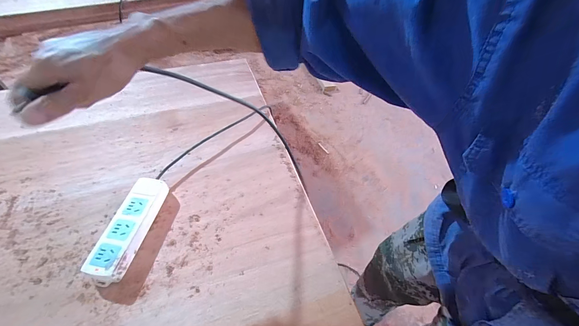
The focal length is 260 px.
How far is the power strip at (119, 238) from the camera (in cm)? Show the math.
Endpoints: (158, 179), (95, 284)
Physical size ≈ 20.4 cm
Apparent size = √((158 − 95)² + (284 − 179)²) = 122 px
Distance = focal length × physical size ÷ apparent size = 260 × 20.4 ÷ 122 = 43.5 cm
